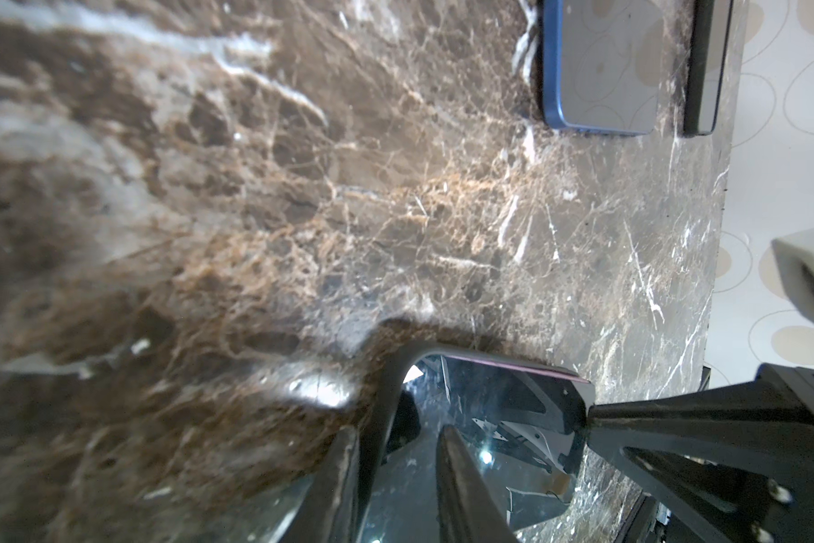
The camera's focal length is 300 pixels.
how much to move the arm left or right and up or down so it lines up with the black phone @ (712,19)
In cm, please. Answer: right 27.6 cm, up 15.1 cm
How far in front of the tool tip does the black phone @ (712,19) sit along the tool axis, ignoring sideways offset? In cm, please. Answer: 25.9 cm
